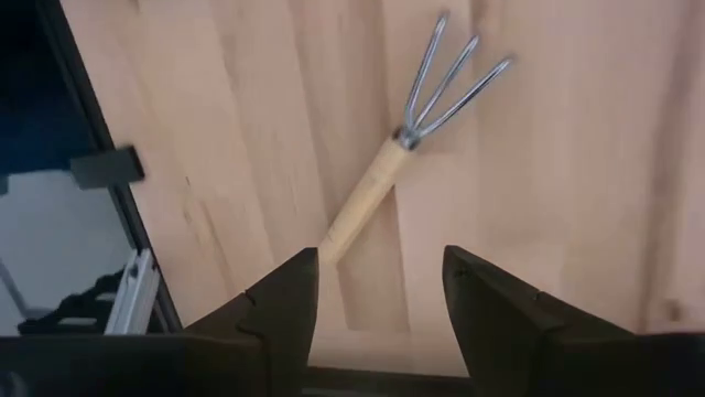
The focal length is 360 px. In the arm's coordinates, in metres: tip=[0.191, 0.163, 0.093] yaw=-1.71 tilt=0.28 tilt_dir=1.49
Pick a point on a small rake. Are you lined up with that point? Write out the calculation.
Small rake: at (384, 175)
Where the gripper would land: (419, 168)
Offset right in the picture: about -0.017 m
Offset up in the picture: about -0.001 m
Picture right, in the arm's axes = (cos(yaw), sin(yaw)) = (cos(-1.71), sin(-1.71)) = (-0.139, -0.990)
Picture up, in the arm's axes = (-sin(yaw), cos(yaw)) = (0.990, -0.139)
Move = offset right * picture right + offset up * picture up = -0.017 * (-0.139, -0.990) + (-0.001) * (0.990, -0.139) = (0.001, 0.017) m
Goal = tip + move = (0.191, 0.163) + (0.001, 0.017) = (0.192, 0.180) m
Distance to move = sqrt(0.001^2 + 0.017^2) = 0.017 m
Lined up (within 0.02 m)? 0.017 < 0.02, so yes
